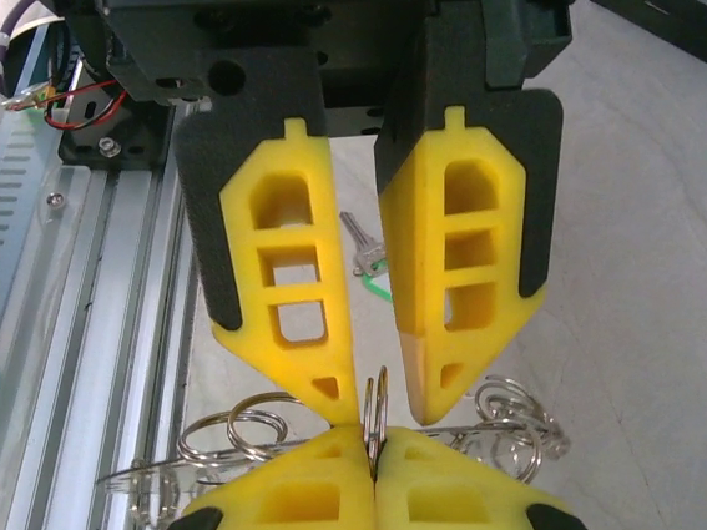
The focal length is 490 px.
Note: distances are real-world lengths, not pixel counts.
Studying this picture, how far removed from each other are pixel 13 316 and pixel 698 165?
1.611 feet

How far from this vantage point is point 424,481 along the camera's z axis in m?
0.070

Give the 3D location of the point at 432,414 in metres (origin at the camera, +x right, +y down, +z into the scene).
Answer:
(0.017, 0.032, 0.104)

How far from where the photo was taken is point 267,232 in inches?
3.49

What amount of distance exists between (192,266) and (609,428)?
0.273 meters

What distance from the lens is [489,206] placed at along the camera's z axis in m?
0.096

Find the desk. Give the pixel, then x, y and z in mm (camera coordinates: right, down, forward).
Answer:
(668,281), at (216, 11, 328)

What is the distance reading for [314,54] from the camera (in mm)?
86

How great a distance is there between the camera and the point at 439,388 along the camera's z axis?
0.102m

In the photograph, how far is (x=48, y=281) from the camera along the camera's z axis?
11.91 inches

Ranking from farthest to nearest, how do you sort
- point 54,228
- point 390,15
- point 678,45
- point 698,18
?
point 678,45, point 698,18, point 54,228, point 390,15

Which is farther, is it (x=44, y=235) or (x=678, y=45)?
(x=678, y=45)

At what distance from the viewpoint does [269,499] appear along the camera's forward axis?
0.069m

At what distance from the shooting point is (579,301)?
1.042ft

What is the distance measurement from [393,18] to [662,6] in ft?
1.479

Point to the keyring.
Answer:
(510, 415)

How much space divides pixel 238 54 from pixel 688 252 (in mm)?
363

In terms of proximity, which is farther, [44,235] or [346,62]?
[44,235]

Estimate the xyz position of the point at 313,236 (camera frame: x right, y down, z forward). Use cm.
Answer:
(-0.7, -0.5, 9.0)
